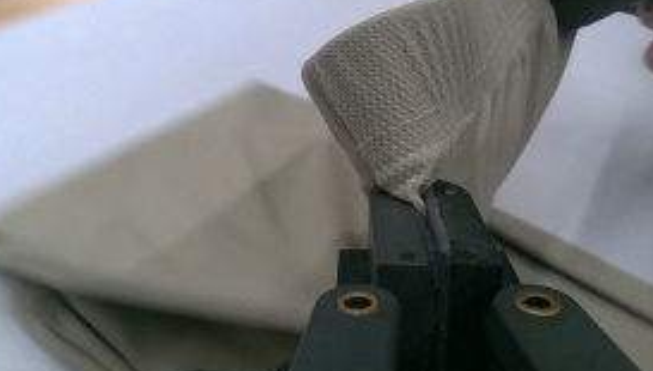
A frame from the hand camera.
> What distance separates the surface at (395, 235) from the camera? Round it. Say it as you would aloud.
nine centimetres
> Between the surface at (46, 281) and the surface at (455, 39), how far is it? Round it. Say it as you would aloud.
seventeen centimetres
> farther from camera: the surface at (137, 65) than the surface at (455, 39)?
yes
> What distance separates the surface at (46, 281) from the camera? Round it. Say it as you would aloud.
twenty centimetres
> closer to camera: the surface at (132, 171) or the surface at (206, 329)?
the surface at (206, 329)
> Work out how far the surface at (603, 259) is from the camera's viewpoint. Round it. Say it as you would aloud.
twenty-three centimetres
